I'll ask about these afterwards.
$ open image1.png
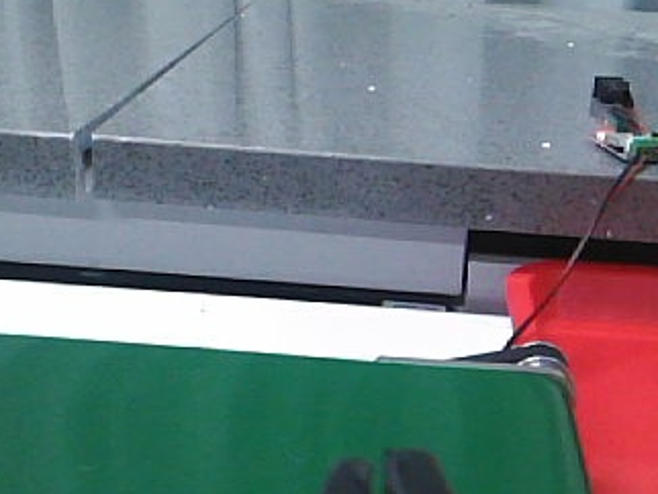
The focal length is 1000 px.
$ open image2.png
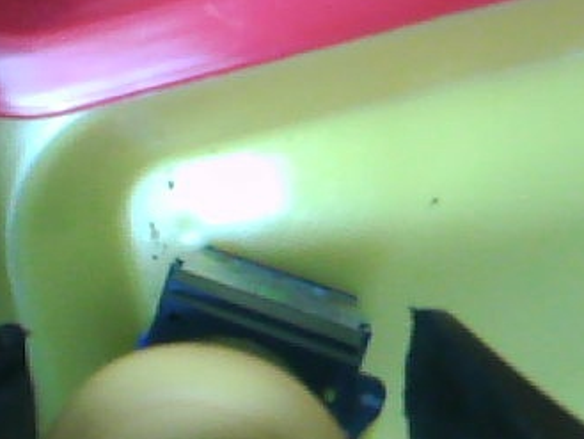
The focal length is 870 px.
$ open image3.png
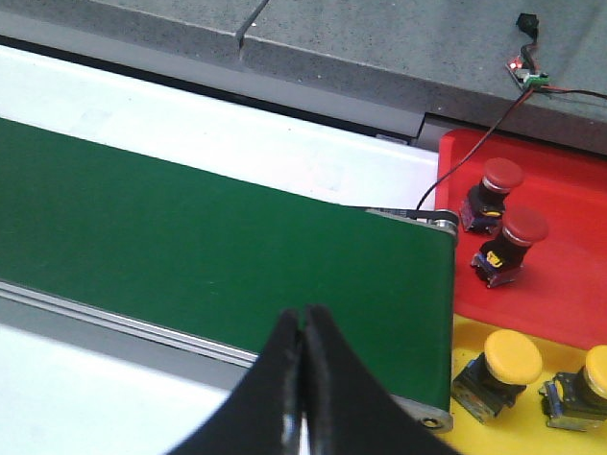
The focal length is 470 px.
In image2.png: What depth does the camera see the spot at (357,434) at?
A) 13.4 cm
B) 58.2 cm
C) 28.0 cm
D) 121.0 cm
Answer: A) 13.4 cm
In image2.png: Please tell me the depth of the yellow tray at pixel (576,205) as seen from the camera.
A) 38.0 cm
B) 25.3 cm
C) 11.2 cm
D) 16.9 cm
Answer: D) 16.9 cm
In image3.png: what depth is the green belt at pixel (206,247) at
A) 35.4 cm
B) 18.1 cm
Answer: A) 35.4 cm
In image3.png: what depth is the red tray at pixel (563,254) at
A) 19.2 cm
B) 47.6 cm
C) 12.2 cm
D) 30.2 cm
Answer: B) 47.6 cm
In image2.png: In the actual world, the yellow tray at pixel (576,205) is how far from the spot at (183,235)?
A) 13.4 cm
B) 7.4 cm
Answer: B) 7.4 cm
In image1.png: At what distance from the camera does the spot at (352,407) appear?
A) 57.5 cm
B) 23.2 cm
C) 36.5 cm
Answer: C) 36.5 cm
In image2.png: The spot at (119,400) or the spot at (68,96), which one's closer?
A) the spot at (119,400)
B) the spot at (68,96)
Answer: A) the spot at (119,400)
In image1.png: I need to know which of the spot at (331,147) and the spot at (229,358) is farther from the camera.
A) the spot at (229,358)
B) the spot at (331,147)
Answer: B) the spot at (331,147)
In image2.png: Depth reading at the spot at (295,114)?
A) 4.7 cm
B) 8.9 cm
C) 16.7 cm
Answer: C) 16.7 cm
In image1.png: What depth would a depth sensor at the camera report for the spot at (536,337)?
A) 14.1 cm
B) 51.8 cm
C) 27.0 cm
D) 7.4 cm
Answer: B) 51.8 cm
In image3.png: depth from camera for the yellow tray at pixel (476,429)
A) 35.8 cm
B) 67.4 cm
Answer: A) 35.8 cm
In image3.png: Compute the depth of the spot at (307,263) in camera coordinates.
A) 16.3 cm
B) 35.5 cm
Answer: B) 35.5 cm
